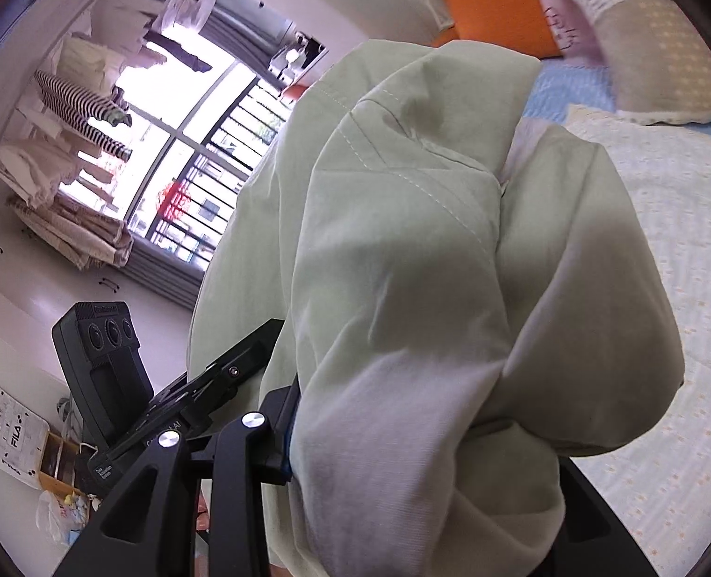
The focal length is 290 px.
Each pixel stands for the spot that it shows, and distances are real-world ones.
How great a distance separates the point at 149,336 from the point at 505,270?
7.441ft

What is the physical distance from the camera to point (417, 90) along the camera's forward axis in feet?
0.343

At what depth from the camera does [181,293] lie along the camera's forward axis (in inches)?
80.59

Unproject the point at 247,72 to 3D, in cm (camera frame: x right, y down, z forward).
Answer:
(-92.5, -186.6, 183.7)

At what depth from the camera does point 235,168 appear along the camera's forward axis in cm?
210.7

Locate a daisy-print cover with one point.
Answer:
[674, 205]

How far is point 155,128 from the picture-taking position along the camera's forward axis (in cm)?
162.5

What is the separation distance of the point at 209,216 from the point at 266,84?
1.270m

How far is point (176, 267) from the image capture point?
6.424 ft

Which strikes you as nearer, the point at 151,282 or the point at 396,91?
the point at 396,91

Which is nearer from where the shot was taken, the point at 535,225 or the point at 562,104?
the point at 535,225

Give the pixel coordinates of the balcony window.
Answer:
[179,168]

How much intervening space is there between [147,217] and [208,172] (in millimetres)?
642

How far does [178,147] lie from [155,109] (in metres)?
0.432

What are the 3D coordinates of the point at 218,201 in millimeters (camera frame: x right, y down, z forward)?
(-1168, -742, 2186)

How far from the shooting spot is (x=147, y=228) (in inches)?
74.99

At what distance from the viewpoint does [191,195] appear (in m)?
2.043

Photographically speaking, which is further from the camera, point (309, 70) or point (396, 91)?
point (309, 70)

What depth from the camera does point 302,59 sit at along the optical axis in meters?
1.474
